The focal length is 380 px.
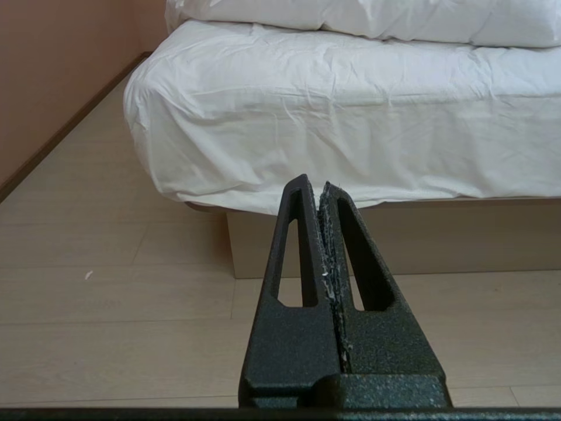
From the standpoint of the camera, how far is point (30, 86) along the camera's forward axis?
4.921ft

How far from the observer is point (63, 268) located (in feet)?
3.522

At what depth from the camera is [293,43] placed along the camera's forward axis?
815 mm

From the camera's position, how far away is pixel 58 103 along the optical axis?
1690 millimetres

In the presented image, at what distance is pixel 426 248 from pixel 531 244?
0.278 metres

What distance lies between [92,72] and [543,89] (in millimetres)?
2031

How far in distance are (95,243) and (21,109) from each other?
71.3 centimetres

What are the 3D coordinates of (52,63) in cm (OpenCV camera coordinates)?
(-99.0, -63.7, 164.9)

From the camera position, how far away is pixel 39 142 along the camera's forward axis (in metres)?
1.556

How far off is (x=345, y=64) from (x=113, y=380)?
804 mm

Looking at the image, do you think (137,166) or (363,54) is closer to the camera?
(363,54)

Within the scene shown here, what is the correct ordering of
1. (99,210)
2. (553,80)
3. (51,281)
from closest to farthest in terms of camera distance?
(553,80) → (51,281) → (99,210)

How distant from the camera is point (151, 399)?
0.760 m

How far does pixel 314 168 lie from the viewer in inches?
29.66

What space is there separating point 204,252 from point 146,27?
2.224 m

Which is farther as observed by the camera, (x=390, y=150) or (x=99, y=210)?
(x=99, y=210)

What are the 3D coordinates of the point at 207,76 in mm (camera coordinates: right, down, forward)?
(-139, -252, 713)

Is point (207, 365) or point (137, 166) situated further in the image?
point (137, 166)

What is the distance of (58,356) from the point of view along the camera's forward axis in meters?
0.851

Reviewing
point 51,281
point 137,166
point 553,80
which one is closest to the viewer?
point 553,80

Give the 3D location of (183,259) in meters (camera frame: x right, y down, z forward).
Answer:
(-0.281, 0.141, 1.089)

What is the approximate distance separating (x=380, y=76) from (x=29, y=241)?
44.22 inches

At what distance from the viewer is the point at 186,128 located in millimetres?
721
